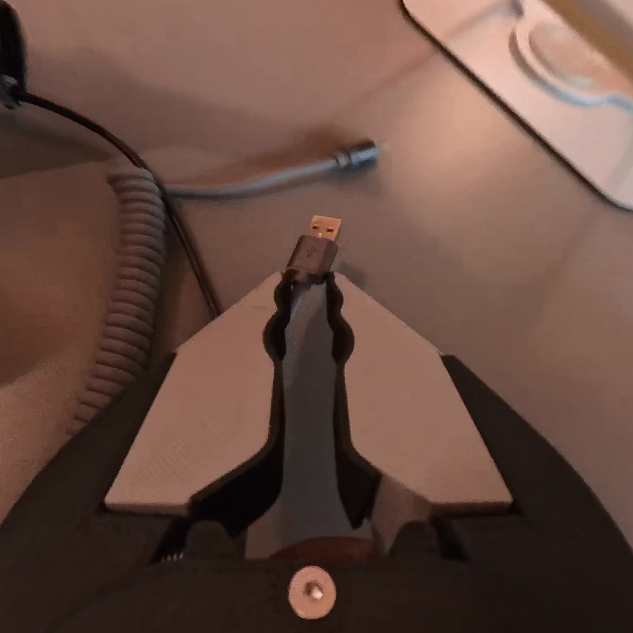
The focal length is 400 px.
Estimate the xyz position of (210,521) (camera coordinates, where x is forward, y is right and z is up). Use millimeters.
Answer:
(60, -16, -30)

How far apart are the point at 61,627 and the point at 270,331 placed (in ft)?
0.222

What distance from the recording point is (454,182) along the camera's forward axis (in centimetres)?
23.4

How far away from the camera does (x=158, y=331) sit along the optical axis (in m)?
0.159

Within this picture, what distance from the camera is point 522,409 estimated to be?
0.622ft

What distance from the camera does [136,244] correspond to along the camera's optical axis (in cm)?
15.8

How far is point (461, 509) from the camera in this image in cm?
6.4

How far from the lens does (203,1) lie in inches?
9.30

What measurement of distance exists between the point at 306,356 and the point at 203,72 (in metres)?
0.165

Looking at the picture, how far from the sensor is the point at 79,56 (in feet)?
0.651

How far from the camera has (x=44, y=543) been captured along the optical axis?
2.28 inches

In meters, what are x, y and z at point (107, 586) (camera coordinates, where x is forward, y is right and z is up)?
(0.053, -0.028, -0.036)

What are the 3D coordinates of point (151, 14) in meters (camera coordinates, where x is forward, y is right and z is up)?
(0.221, -0.092, 0.168)

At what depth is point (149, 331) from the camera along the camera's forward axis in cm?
15.1
